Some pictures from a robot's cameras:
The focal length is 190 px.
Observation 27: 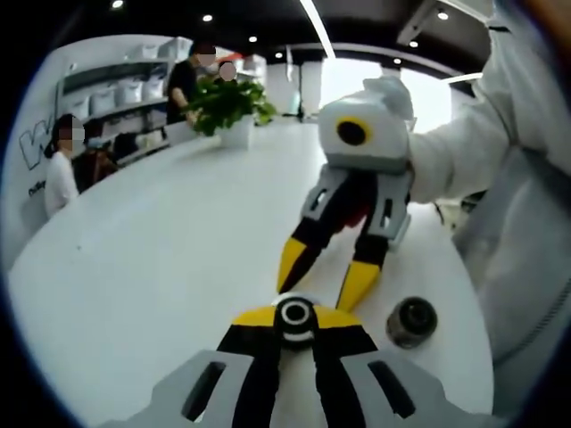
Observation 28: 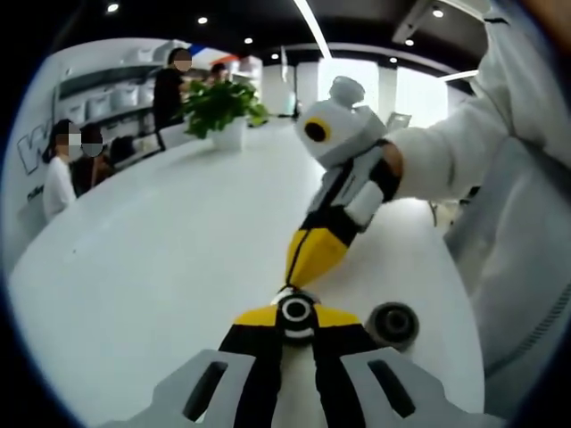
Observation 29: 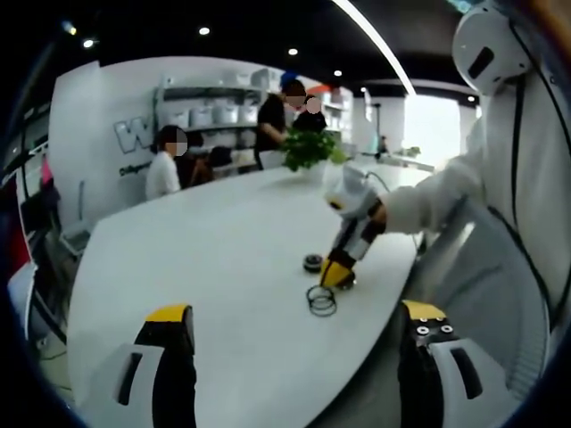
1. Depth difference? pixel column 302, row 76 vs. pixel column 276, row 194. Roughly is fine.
233 cm
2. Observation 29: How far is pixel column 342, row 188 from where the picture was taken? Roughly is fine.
28 cm
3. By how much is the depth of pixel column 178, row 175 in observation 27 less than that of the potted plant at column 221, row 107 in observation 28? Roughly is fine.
10 cm
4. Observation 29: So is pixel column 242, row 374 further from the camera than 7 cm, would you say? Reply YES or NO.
YES
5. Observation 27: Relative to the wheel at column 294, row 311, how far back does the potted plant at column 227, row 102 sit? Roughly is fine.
42 cm
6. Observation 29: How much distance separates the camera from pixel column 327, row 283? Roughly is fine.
29 cm
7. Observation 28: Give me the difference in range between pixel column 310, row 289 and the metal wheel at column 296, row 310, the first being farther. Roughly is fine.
3 cm
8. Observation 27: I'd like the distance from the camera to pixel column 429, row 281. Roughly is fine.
15 cm
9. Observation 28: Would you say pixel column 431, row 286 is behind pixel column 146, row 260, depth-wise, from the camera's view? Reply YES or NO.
NO
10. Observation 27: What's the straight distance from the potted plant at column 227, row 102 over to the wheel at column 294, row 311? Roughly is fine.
66 cm
